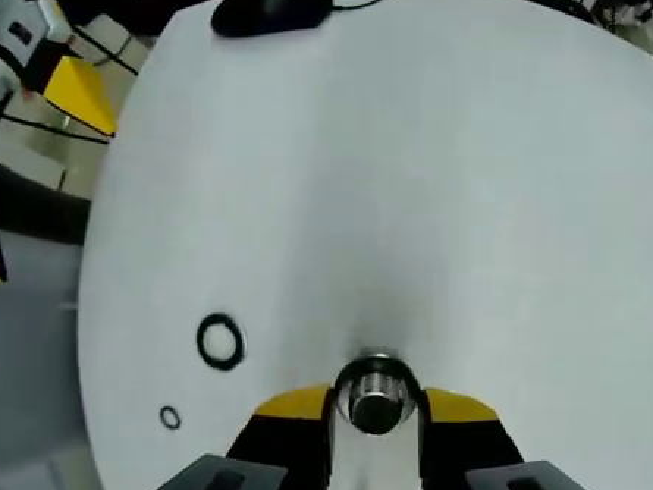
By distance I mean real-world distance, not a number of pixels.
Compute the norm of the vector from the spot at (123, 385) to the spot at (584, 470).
34.6 centimeters
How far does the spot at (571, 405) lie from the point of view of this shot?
13.1 centimeters
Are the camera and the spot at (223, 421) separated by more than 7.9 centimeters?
yes
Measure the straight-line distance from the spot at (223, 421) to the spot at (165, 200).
15.5 centimeters
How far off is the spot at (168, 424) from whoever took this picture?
17.3 centimeters
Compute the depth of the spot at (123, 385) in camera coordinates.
18.5 centimeters
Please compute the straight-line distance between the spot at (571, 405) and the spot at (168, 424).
27.1 centimeters
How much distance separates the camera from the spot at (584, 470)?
11.6 centimeters
